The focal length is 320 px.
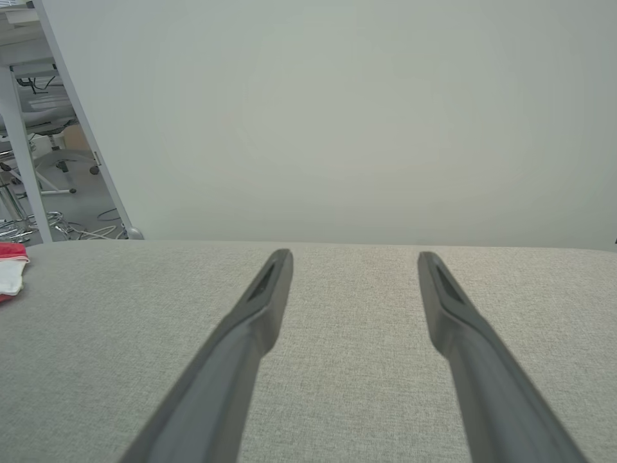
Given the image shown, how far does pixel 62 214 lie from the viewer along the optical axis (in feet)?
6.178

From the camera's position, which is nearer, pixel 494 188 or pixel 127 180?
pixel 494 188

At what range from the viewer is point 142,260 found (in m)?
0.491

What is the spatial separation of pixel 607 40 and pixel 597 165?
0.646 ft

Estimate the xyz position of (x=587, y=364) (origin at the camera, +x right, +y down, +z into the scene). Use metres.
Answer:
(0.235, 0.113, 0.236)

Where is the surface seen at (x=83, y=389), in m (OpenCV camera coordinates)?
(-0.195, 0.137, 0.288)

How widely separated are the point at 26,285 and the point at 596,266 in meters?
0.767

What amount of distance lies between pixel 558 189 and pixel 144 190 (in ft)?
3.040

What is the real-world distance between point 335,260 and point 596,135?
48.6cm

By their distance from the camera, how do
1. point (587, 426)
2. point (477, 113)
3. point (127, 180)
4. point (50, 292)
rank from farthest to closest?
1. point (127, 180)
2. point (477, 113)
3. point (50, 292)
4. point (587, 426)

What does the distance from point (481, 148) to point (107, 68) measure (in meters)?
0.783

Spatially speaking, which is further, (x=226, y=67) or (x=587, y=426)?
(x=226, y=67)

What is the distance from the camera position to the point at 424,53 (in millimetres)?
495

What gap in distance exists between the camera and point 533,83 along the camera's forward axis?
18.18 inches

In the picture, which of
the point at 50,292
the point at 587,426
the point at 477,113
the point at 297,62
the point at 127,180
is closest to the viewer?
the point at 587,426

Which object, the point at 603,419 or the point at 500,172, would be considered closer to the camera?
the point at 603,419

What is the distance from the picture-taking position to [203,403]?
6.3 cm

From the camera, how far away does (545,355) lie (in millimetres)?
248

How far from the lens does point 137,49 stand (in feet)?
2.153

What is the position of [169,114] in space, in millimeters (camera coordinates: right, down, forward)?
(-296, -253, 707)

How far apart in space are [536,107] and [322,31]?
0.381 meters

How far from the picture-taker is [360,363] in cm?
26.8

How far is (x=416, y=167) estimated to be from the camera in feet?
1.928
